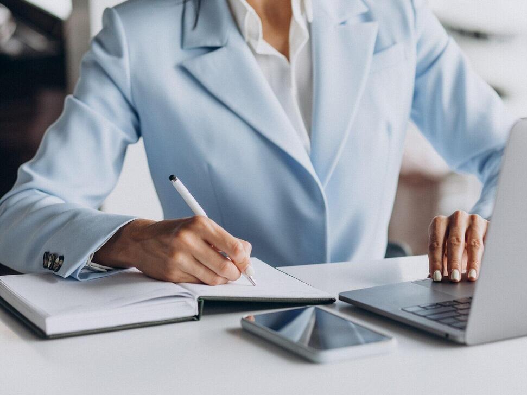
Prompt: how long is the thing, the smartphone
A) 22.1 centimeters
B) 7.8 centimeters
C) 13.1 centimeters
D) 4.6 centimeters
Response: C

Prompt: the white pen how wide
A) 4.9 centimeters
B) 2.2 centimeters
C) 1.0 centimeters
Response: C

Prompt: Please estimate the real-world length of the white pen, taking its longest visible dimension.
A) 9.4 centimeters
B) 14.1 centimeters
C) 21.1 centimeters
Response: B

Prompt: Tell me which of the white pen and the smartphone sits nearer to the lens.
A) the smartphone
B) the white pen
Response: A

